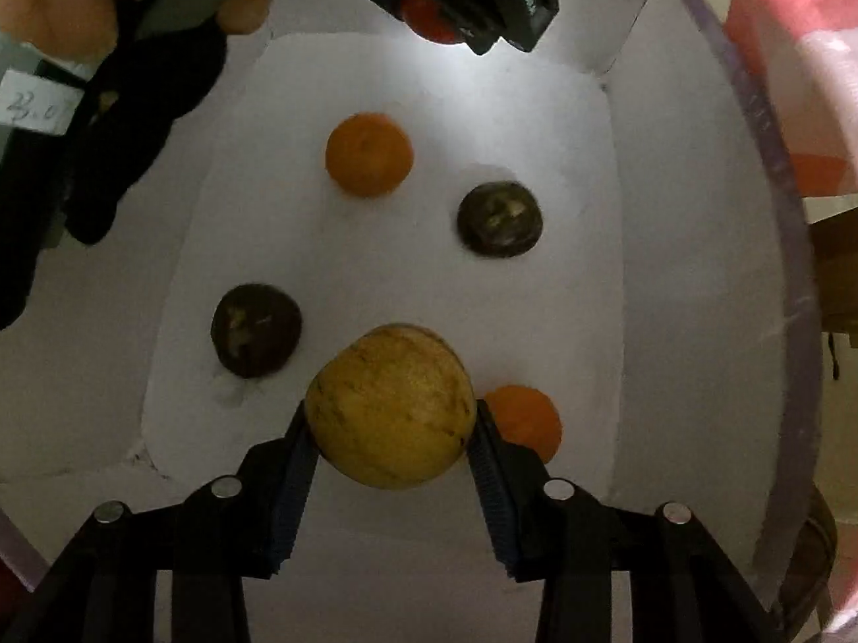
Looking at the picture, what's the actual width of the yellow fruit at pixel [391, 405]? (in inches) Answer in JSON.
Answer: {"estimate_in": 1.7}
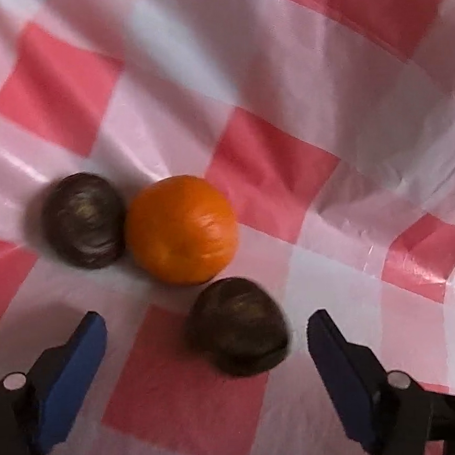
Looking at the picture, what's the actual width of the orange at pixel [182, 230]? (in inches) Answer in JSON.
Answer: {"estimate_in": 1.8}
